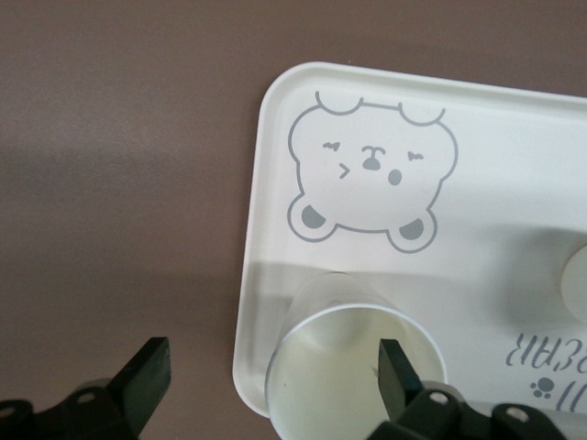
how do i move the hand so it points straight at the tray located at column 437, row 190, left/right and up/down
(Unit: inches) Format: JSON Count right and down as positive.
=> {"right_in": 4, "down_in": -3}
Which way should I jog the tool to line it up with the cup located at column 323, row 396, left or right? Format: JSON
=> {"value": "right"}
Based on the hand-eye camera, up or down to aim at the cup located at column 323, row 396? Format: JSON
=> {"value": "down"}
